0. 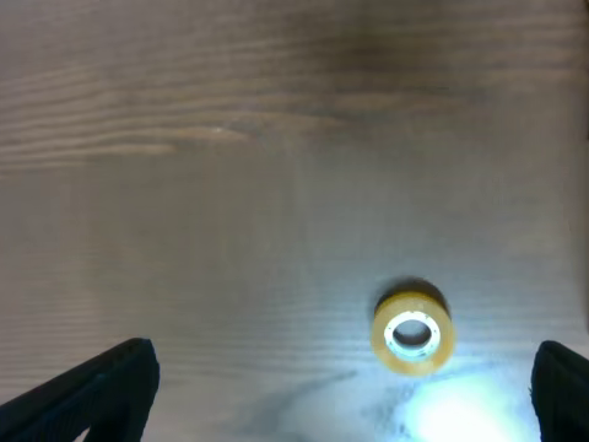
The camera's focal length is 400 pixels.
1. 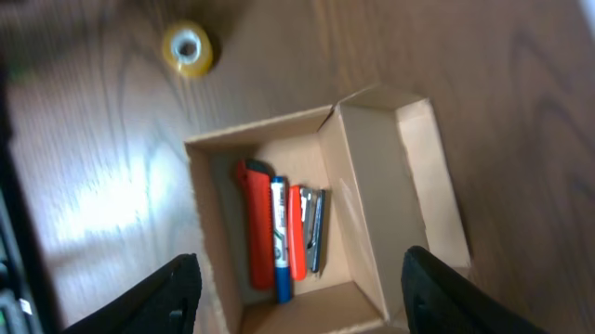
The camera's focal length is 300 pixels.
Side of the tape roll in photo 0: right.
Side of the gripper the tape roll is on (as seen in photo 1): left
